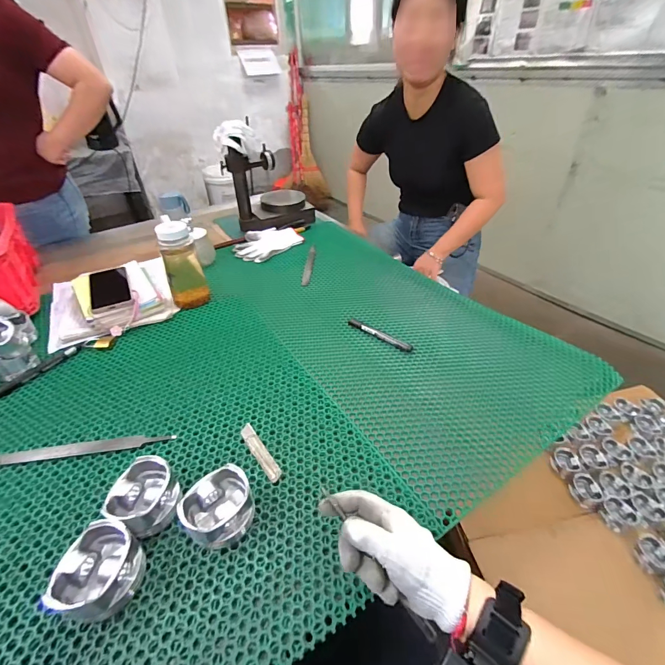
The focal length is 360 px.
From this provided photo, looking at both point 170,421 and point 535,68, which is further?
point 535,68

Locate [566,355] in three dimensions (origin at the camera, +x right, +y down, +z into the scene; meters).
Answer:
(0.418, 0.041, 0.634)

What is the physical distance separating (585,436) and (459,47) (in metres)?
1.949

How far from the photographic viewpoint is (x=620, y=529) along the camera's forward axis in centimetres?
88.6

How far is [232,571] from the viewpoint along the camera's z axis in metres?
0.378

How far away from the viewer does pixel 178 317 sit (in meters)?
0.751

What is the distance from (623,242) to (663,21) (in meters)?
0.851

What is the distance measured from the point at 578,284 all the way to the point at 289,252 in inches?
69.62

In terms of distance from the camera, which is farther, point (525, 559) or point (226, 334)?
point (525, 559)

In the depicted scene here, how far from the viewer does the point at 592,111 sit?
5.039 feet

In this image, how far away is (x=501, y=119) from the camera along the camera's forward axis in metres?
1.880

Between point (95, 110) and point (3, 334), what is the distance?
0.790 meters

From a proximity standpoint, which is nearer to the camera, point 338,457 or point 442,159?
point 338,457

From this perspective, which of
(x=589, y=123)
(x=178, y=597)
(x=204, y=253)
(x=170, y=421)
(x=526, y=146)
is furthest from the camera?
(x=526, y=146)

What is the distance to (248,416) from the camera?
21.27 inches

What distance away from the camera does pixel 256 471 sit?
46.6cm

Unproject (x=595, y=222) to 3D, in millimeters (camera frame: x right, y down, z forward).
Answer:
(1304, -546, 1762)

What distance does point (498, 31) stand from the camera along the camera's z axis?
5.542 feet

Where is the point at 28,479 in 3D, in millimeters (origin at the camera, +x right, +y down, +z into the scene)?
(-400, 193, 467)

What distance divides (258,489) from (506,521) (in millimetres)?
854

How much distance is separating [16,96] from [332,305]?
97.5cm

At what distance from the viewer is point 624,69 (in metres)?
1.411

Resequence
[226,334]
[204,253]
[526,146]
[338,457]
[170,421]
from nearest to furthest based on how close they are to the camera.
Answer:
[338,457], [170,421], [226,334], [204,253], [526,146]
